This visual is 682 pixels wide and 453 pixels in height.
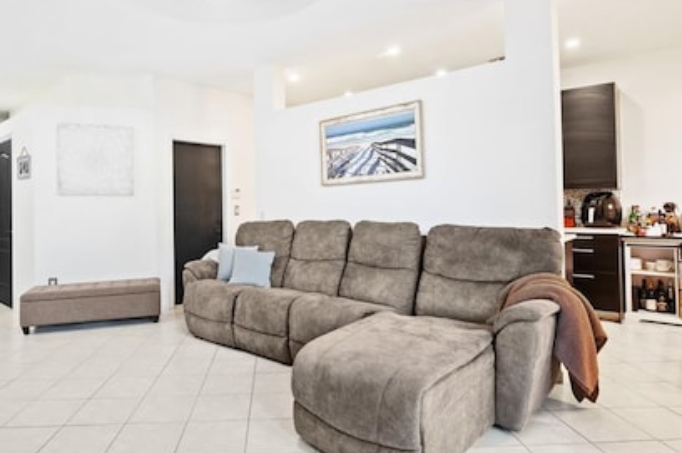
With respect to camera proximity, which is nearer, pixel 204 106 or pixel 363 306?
pixel 363 306

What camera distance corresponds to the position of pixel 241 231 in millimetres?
4418

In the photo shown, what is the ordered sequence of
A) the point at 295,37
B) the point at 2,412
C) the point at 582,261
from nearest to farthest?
the point at 2,412
the point at 295,37
the point at 582,261

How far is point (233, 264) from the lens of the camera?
3.99 metres

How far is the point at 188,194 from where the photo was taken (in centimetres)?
525

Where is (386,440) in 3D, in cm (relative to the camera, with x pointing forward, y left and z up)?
(173, -17, -85)

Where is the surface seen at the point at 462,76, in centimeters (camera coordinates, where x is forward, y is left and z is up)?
(354, -93, 121)

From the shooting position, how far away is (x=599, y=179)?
15.7 ft

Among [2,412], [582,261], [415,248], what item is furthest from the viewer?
[582,261]

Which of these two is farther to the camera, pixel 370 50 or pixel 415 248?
pixel 370 50

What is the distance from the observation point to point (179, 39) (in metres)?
3.85

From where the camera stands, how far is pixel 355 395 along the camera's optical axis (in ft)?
5.96

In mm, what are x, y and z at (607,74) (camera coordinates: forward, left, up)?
(5043, -2825, 1656)

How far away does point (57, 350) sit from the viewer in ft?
10.9

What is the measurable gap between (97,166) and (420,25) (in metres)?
3.75

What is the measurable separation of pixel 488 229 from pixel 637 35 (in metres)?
2.84

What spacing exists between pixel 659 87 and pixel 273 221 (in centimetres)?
418

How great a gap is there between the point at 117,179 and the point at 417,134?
3.41 m

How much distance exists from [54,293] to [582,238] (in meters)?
5.39

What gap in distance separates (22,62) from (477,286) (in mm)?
5023

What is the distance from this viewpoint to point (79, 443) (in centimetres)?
196

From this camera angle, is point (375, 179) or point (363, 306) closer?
point (363, 306)

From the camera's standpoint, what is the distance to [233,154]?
5721mm
